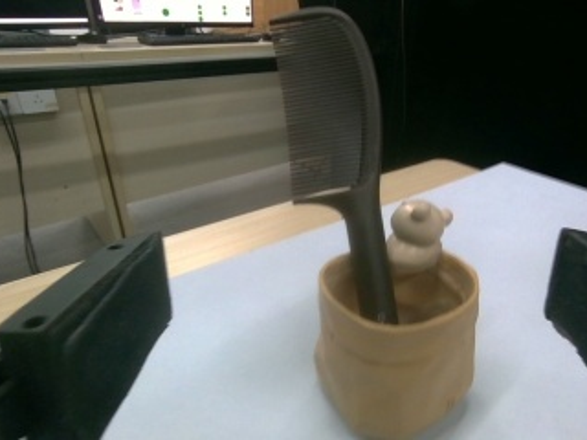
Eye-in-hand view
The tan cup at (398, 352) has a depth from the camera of 160 millimeters.
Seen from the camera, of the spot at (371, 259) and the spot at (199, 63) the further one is the spot at (199, 63).
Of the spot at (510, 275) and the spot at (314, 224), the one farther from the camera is the spot at (314, 224).
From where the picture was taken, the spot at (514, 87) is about 1044 millimeters away.
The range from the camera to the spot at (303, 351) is 248 millimeters.
